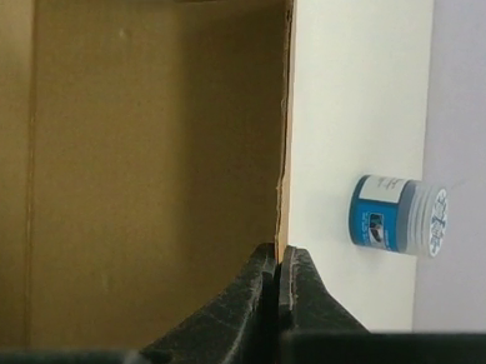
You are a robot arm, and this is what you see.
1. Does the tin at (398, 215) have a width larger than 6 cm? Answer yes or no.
yes
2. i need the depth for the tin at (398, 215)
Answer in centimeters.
44.3 cm
